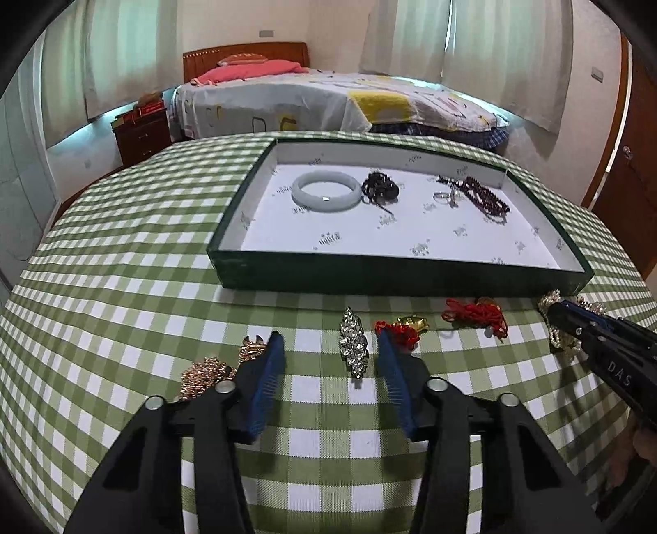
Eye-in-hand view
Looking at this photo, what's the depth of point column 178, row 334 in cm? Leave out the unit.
13.2
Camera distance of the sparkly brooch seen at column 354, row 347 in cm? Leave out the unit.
12.9
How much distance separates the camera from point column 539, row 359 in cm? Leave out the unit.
12.7
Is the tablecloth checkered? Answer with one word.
Yes
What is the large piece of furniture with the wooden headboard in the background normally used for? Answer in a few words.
Sleeping on
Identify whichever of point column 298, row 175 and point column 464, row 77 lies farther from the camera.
point column 464, row 77
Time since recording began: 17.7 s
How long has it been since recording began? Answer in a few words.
17.7 s
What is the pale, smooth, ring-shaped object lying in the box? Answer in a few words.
A bangle
